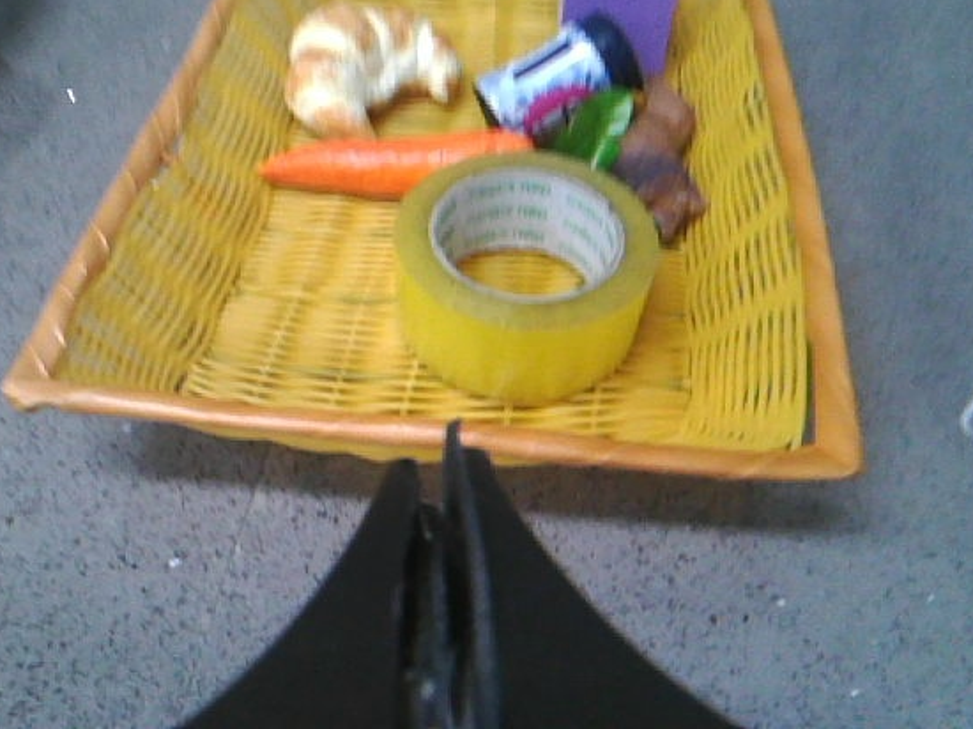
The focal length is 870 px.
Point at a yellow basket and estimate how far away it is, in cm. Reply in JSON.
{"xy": [222, 303], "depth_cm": 39.4}
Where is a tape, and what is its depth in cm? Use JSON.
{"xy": [512, 347], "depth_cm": 33.4}
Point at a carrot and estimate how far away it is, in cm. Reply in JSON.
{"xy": [354, 167], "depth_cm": 43.4}
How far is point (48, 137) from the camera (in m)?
0.506
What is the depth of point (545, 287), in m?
0.406
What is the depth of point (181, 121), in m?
0.421
